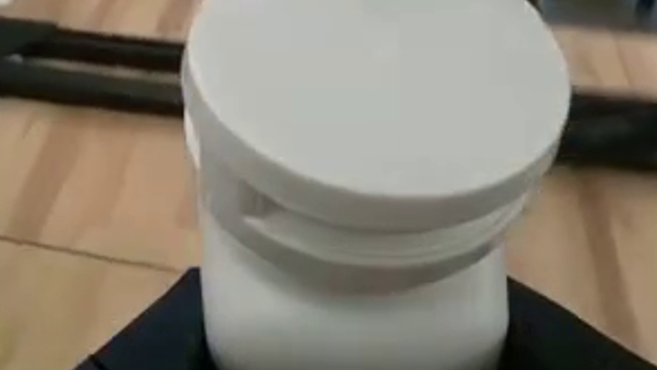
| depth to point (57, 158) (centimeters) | 52.8 |
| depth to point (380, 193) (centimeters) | 6.3 |
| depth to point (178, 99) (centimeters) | 56.9 |
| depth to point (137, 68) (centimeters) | 59.7 |
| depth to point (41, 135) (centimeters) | 54.3 |
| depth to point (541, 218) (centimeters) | 53.9 |
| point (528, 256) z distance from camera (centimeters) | 51.3 |
